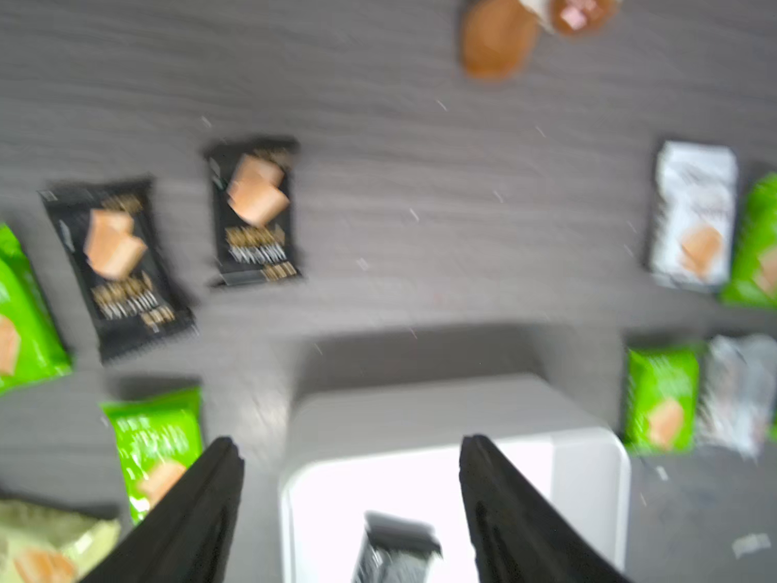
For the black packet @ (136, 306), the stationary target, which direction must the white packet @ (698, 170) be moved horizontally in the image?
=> left
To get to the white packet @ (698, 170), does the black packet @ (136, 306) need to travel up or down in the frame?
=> up
